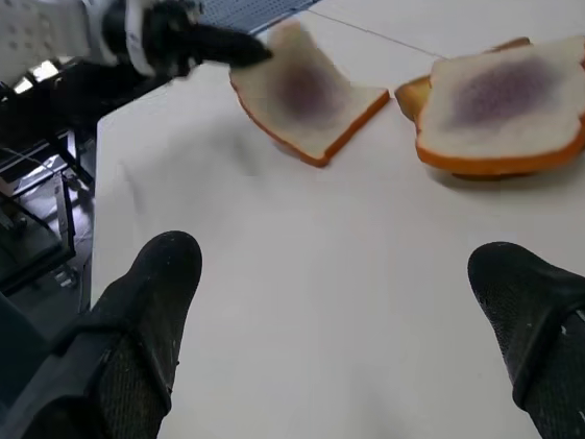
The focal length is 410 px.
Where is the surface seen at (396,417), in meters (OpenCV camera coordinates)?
(0.048, 0.091, 0.184)

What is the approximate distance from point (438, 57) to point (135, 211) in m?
0.34

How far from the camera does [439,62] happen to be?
0.35 metres

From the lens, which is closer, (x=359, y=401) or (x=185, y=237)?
(x=185, y=237)

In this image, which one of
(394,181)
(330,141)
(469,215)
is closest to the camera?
(469,215)

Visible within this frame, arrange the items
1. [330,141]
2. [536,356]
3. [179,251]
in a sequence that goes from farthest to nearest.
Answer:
[330,141], [179,251], [536,356]

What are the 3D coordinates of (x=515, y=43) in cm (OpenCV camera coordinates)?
(18.5, -14.6, 34.1)

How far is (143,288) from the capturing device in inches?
2.94

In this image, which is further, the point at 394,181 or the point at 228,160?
the point at 228,160

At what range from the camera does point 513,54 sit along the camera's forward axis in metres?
0.31

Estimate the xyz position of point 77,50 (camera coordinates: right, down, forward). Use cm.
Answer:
(-19.1, -15.0, 36.7)

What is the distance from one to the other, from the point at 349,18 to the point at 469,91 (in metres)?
0.35

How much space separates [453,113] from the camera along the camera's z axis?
11.46 inches

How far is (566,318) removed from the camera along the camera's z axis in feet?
0.22

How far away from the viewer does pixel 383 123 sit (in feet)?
1.21

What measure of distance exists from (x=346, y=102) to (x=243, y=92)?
0.333ft

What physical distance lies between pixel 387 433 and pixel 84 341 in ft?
0.52

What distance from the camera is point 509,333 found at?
8.4 centimetres

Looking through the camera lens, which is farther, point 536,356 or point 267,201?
point 267,201

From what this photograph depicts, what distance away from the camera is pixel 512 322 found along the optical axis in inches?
3.24

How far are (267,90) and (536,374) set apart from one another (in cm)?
36.8

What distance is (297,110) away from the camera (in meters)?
0.41

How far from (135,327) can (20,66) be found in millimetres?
370
